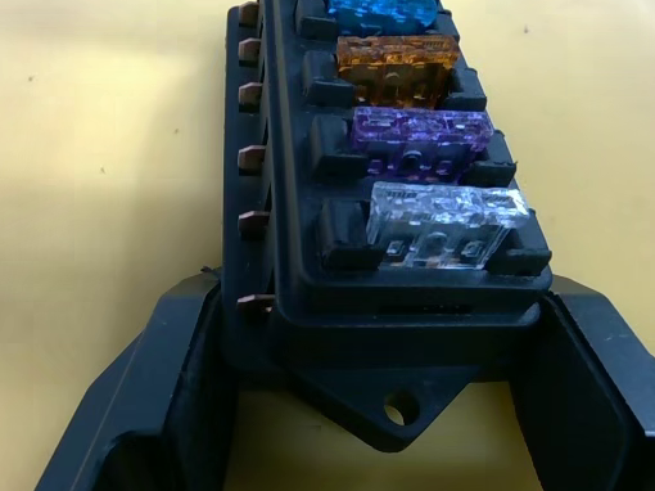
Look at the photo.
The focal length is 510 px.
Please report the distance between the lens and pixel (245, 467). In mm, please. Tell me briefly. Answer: It's about 83 mm away.
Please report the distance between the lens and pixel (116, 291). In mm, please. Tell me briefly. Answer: It's about 96 mm away.
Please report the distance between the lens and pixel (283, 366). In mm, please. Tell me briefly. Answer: It's about 75 mm away.
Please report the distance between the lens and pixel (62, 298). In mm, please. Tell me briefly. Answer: It's about 94 mm away.
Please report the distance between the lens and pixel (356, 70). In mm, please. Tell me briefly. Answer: It's about 88 mm away.
